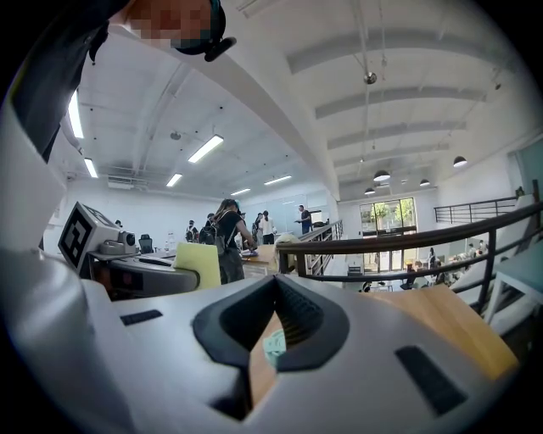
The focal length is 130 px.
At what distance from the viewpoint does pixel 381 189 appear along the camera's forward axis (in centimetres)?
479.1

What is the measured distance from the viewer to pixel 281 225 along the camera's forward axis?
5728 millimetres

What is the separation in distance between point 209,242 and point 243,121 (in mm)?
2955

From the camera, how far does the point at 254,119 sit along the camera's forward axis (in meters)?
2.677

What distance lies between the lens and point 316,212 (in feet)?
17.559

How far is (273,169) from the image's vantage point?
5.351m

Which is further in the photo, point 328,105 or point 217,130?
point 217,130

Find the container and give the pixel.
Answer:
(273, 347)

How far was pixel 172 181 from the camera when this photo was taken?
3735mm

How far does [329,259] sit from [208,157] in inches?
191.39

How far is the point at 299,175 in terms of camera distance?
5.380m

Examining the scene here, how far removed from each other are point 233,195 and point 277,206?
2.649 m

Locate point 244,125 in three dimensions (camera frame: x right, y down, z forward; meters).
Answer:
(-0.767, -2.256, 2.850)

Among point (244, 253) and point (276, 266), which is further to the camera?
point (244, 253)

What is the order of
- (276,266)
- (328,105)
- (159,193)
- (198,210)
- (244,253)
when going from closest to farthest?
(276,266) → (244,253) → (328,105) → (159,193) → (198,210)

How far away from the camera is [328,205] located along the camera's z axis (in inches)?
203.21

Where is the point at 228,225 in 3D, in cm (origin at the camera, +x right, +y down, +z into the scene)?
(-52.3, 13.4, 140.0)

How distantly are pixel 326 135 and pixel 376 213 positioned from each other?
4.220 meters
